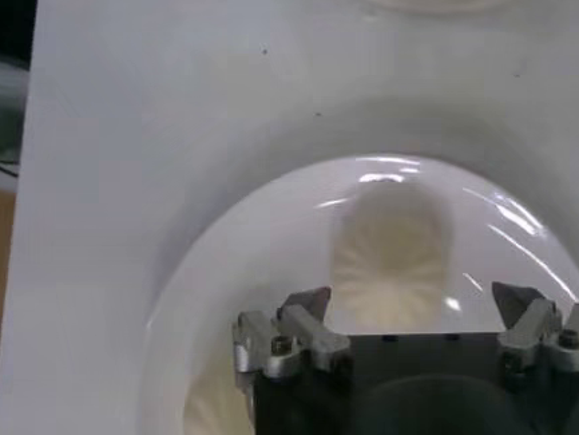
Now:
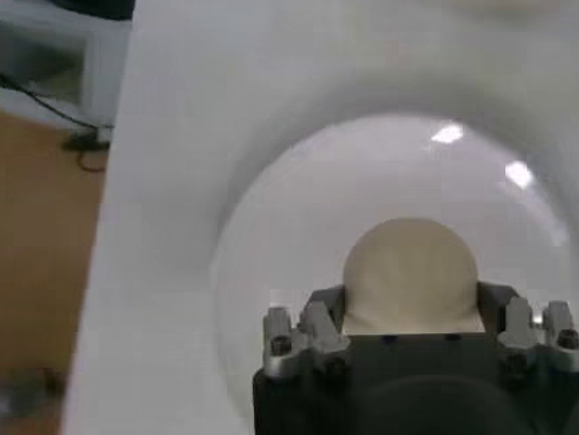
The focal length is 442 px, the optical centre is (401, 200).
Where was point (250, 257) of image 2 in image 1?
[189, 346]
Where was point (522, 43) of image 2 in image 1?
[497, 53]
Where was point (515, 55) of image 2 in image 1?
[490, 68]
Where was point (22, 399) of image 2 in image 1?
out of view
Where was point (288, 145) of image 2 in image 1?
[227, 203]
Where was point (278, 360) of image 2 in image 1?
on the gripper
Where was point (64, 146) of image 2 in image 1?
hidden
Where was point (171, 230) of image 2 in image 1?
[95, 320]
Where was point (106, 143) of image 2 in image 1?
hidden
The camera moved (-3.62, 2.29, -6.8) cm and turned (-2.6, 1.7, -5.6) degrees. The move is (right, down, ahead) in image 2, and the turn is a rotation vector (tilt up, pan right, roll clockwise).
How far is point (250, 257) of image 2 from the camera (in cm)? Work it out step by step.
In image 1: (189, 346)
Lens distortion: small
Without the rotation = (189, 346) rotated by (2.6, -1.7, 5.6) degrees = (163, 304)
Shift in x = 163 - 250 = -87 px
Pixels from centre = 163 - 401 = -238 px
Depth = (focal length * move right - pixels from centre * move ahead) / shift = (442 * (-3.62) - (-238) * (-6.8)) / (-87) = (-1600.04 - 1618.4) / (-87) = -3218.44 / (-87) = 37.0 cm
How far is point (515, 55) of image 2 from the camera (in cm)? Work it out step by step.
In image 1: (490, 68)
Lens distortion: small
Without the rotation = (490, 68) rotated by (2.6, -1.7, 5.6) degrees = (491, 56)
Shift in x = 491 - 515 = -24 px
Pixels from centre = 491 - 401 = 90 px
Depth = (focal length * move right - pixels from centre * move ahead) / shift = (442 * (-3.62) - 90 * (-6.8)) / (-24) = (-1600.04 - (-612)) / (-24) = -988.04 / (-24) = 41.2 cm
